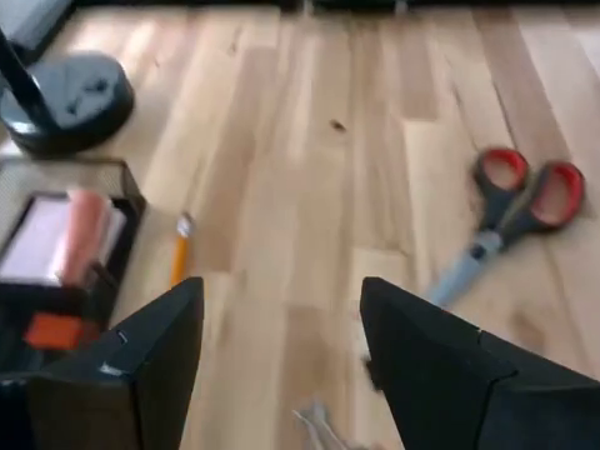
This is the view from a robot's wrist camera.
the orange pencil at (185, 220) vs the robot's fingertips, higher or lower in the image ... higher
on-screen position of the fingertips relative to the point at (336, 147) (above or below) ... below
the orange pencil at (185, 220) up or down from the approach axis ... down
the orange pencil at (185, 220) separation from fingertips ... 22.3 cm
